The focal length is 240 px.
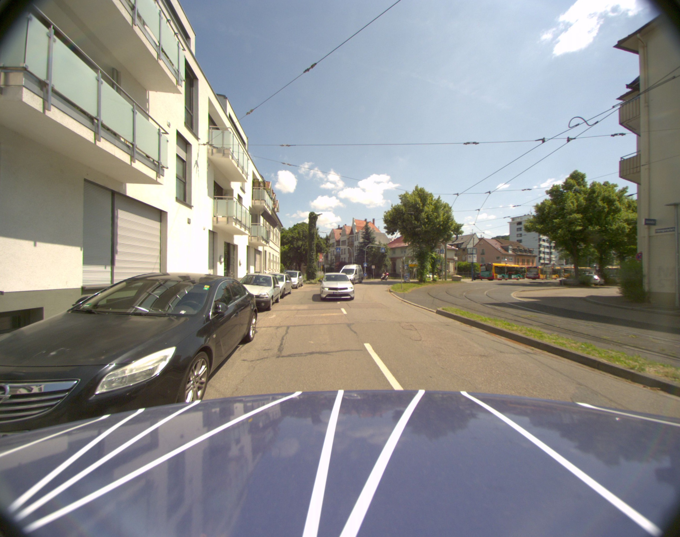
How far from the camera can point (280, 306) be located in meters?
11.5

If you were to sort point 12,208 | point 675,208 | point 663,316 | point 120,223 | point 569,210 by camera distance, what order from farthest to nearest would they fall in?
1. point 569,210
2. point 675,208
3. point 663,316
4. point 120,223
5. point 12,208

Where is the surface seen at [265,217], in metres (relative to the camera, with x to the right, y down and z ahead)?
(-6.39, -4.55, 20.20)

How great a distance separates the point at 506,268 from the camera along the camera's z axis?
42.4m

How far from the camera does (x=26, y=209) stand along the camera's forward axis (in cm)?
415

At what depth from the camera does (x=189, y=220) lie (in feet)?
31.1

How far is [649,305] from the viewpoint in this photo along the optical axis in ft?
37.9

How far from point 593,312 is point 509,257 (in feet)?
248

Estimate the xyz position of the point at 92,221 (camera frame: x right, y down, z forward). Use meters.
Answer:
(-5.82, -1.17, 5.59)

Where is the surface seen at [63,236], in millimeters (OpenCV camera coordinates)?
(-5538, -700, 4756)

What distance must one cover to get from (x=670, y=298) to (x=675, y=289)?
1.78ft

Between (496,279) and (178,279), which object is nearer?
(178,279)

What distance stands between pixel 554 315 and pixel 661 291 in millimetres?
6983

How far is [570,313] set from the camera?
1047 centimetres

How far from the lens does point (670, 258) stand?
10.9 meters

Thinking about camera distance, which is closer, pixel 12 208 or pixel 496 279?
pixel 12 208

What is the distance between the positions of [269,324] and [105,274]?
4.25m

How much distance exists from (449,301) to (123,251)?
572 inches

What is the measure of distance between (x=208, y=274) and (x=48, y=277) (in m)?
7.22

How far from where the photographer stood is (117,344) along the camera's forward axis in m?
2.38

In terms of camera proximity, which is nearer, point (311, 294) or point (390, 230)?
point (311, 294)

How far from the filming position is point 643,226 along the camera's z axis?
440 inches

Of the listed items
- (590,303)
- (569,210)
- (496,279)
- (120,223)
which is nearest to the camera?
(120,223)
